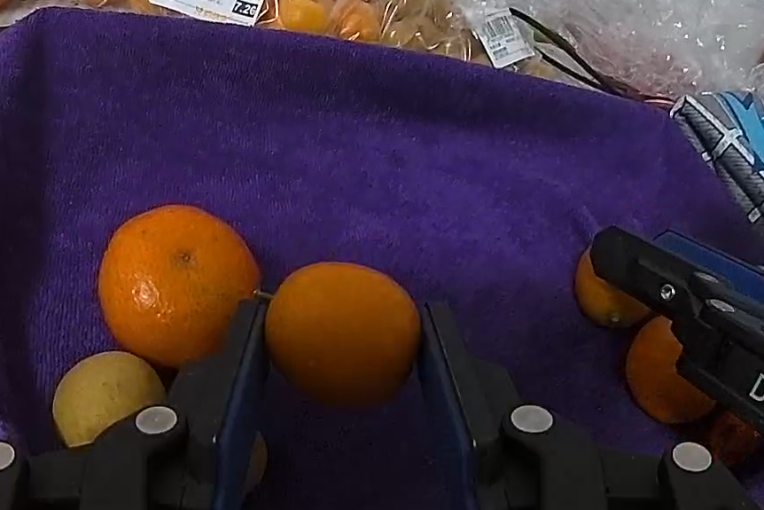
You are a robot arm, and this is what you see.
> Would a 0.02 m slot accommodate the orange @ (343,332) widthwise?
nope
> From the yellow fruit @ (105,396), how far is the purple towel @ (334,148) in m?
0.14
> Work out whether the orange @ (343,332) or the purple towel @ (334,148) is the more distant one.
purple towel
